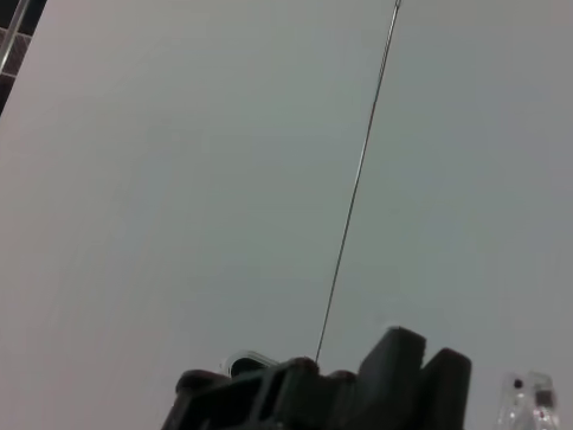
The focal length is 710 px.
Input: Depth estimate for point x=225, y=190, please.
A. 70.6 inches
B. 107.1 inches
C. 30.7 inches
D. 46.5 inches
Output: C
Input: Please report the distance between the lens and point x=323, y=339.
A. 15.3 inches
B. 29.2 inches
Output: B
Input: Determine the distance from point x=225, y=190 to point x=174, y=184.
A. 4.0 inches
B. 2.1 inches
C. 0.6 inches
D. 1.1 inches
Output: B
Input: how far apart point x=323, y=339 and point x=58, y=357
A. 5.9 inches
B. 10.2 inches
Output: B
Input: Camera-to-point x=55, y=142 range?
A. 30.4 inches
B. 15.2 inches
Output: A
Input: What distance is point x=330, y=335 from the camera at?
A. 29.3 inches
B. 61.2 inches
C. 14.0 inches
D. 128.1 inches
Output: A
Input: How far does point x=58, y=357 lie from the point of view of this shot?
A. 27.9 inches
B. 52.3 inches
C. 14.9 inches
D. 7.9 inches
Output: A
